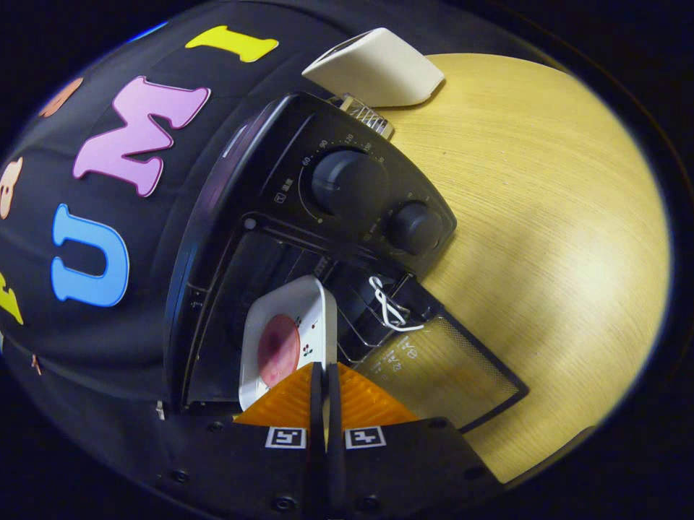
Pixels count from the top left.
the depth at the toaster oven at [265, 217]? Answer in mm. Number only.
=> 102
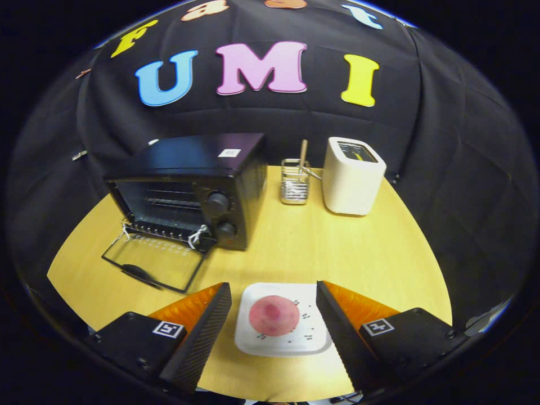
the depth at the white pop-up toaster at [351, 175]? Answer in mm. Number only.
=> 379
